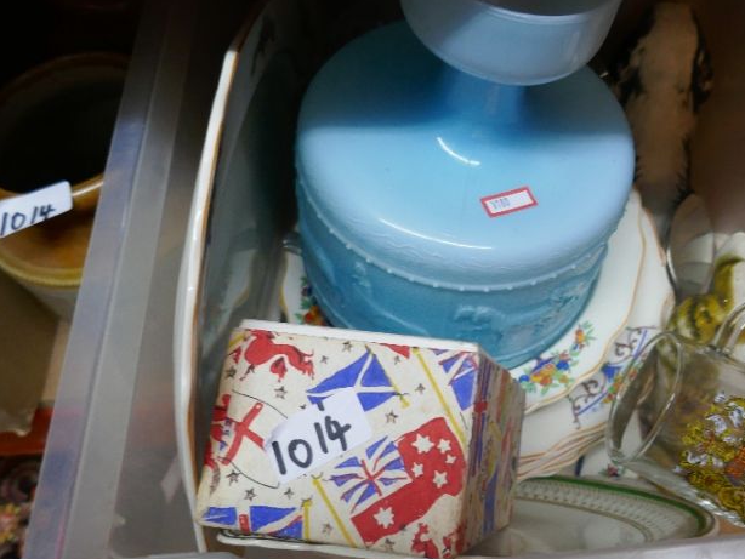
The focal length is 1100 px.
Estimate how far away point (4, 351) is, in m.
0.61
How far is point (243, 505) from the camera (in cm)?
47.2
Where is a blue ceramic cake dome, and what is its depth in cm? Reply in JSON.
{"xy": [467, 152], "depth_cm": 56.7}
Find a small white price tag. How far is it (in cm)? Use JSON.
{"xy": [317, 435], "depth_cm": 48.4}
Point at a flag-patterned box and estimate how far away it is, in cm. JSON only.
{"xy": [359, 441], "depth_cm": 48.6}
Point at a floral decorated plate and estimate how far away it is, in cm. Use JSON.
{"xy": [598, 388], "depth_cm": 65.2}
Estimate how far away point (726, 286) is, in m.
0.65
